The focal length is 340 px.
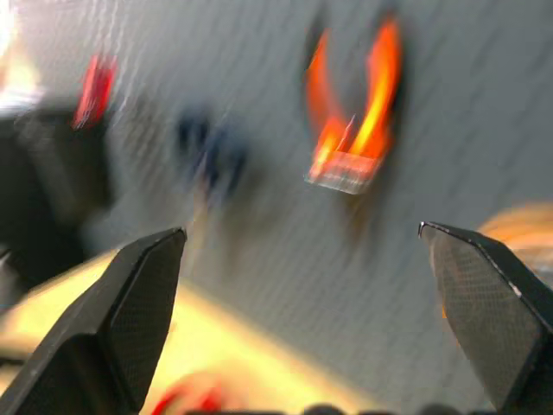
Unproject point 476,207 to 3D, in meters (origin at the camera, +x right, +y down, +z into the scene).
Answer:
(0.120, -0.001, 0.200)

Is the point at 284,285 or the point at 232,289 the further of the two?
the point at 232,289

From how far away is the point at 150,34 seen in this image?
0.324m

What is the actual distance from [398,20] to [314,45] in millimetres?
55

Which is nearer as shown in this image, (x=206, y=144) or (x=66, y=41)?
(x=206, y=144)

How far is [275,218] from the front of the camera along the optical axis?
315 mm

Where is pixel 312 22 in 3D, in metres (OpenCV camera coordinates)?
(0.025, -0.119, 0.216)

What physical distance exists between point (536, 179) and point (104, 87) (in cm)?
36.3

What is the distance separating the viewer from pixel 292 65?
0.237 m

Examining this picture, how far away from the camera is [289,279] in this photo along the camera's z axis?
34.4 cm

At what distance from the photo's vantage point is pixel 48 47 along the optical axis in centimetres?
49.4

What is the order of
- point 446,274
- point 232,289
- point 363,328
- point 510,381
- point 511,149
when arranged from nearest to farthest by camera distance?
point 510,381, point 446,274, point 511,149, point 363,328, point 232,289

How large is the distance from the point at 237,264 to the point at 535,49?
32.1cm

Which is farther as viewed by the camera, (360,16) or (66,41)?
(66,41)

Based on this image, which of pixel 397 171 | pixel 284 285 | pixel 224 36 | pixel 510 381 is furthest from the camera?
pixel 284 285

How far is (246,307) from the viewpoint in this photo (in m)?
0.431

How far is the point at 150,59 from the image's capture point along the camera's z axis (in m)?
0.340

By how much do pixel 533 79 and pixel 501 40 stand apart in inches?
0.94

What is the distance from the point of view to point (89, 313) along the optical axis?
0.205 feet

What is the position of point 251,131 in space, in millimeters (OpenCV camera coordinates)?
(-18, -64, 285)

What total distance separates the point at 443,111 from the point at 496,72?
0.030 metres

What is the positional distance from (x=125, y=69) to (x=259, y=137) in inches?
8.10

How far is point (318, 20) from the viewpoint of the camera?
213mm
